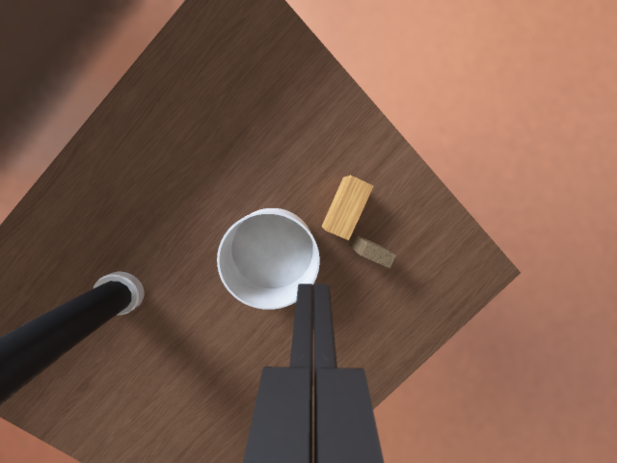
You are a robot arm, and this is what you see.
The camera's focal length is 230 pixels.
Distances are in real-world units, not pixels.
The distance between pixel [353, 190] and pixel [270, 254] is 21.9 centimeters.
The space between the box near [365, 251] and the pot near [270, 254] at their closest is 7.7 centimeters.
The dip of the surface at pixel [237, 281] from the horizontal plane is 90°.
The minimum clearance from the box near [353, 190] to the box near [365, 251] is 2.5 centimeters.
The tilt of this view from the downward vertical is 11°.
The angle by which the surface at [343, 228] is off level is 0°.
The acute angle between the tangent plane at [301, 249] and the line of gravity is 90°.
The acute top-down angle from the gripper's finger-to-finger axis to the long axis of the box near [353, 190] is 66°.
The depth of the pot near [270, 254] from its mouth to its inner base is 8.5 centimeters.
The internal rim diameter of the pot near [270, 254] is 17.4 centimeters.
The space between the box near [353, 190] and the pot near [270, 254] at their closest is 2.7 centimeters.
